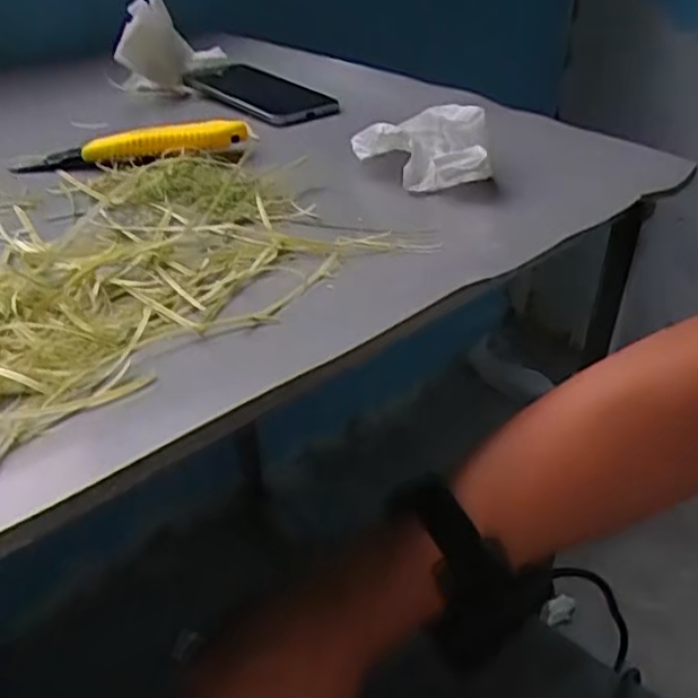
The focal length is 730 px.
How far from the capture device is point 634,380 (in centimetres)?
35.6

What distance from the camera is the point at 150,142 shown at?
0.537m

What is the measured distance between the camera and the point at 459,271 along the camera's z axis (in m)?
0.422

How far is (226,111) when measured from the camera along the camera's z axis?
672 millimetres

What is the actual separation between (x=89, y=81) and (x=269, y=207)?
349 millimetres

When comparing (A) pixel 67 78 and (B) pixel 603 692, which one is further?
(A) pixel 67 78

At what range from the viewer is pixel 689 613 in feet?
4.021

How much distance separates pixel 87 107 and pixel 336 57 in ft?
0.845

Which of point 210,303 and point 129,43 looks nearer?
point 210,303

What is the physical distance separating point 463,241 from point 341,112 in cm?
28.8

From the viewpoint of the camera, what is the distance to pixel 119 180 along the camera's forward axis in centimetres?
50.7

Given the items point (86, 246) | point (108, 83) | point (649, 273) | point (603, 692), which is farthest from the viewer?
point (649, 273)

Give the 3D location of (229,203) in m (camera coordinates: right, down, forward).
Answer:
(-0.078, -0.095, 0.479)

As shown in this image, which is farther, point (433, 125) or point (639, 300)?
point (639, 300)

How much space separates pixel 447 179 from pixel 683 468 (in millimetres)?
245

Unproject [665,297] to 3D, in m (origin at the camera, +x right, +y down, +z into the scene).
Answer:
(0.684, -0.111, 1.585)

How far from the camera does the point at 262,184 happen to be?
0.506 m

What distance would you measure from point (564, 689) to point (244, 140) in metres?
0.447

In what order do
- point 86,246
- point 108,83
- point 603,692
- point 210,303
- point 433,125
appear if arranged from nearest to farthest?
point 210,303
point 86,246
point 603,692
point 433,125
point 108,83

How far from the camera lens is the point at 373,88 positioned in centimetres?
73.6

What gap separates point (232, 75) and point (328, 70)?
0.323 feet

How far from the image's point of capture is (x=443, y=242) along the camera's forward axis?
0.424 meters

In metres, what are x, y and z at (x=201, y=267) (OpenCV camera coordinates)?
(-0.082, -0.046, 0.410)
